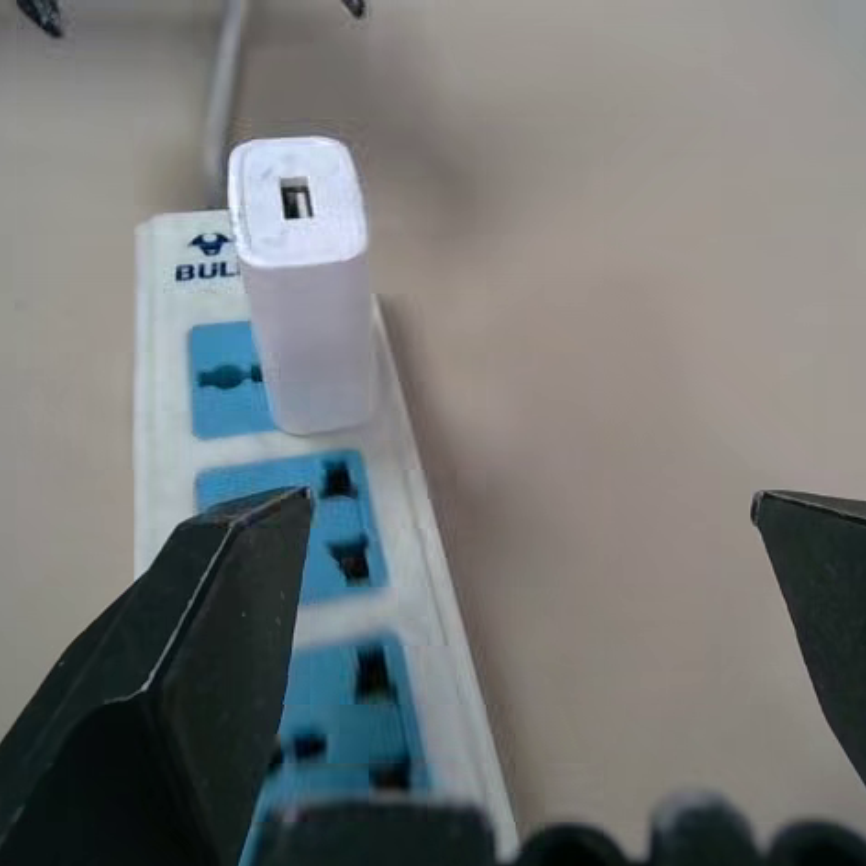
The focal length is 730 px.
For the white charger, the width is 2.4 centimeters.
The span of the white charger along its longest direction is 6.5 centimeters.
